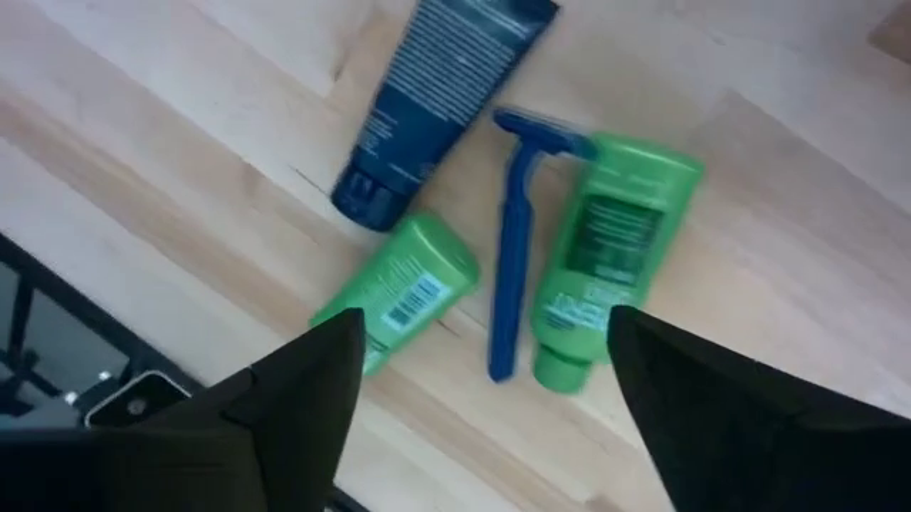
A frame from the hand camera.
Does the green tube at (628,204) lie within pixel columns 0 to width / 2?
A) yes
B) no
B)
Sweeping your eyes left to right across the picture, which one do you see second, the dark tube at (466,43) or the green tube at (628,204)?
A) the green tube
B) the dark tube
A)
